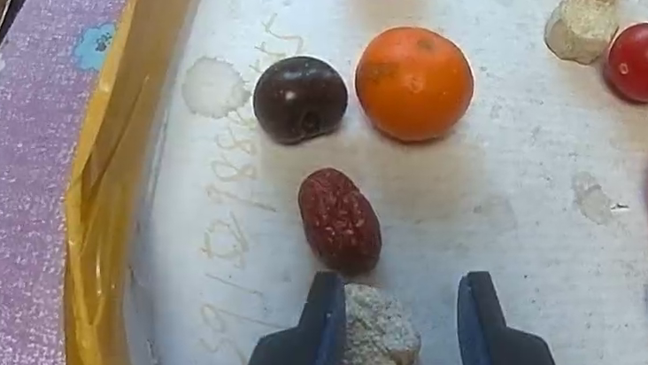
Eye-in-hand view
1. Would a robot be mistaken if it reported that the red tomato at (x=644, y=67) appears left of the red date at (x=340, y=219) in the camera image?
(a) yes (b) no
(a) yes
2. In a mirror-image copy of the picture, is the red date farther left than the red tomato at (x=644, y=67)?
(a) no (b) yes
(a) no
